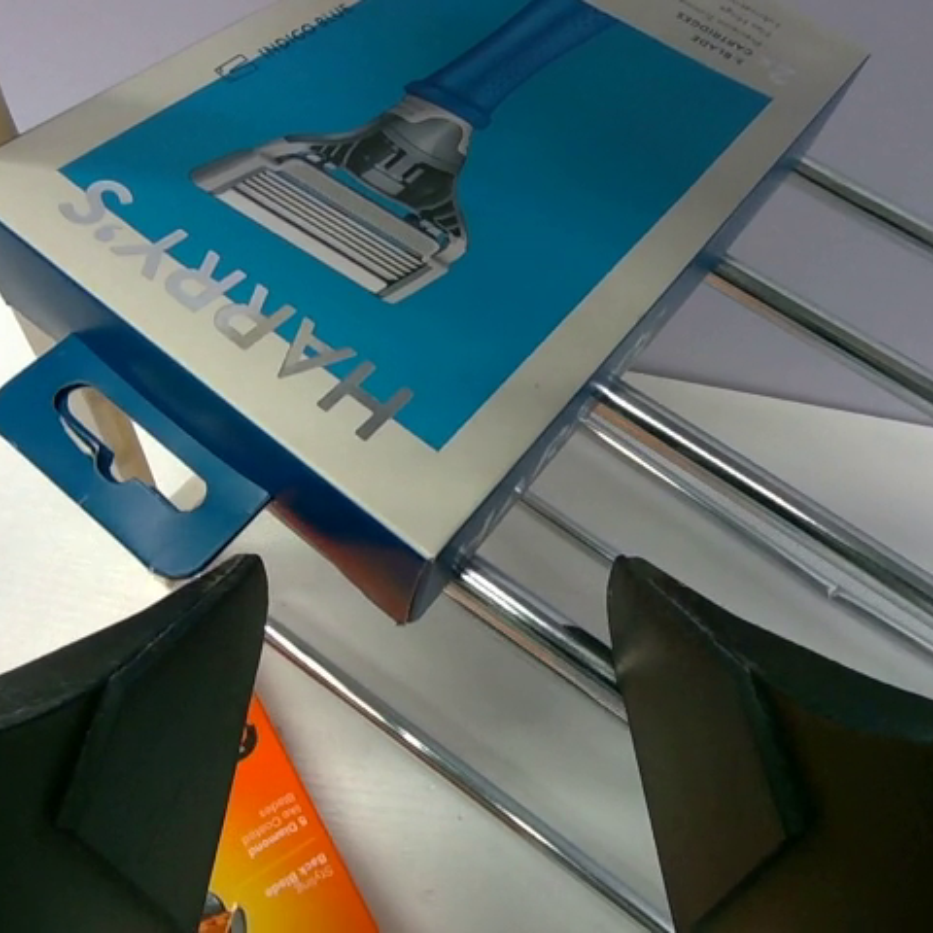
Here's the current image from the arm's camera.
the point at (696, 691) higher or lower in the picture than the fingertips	lower
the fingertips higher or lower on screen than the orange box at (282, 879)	higher
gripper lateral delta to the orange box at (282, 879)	2.0 in left
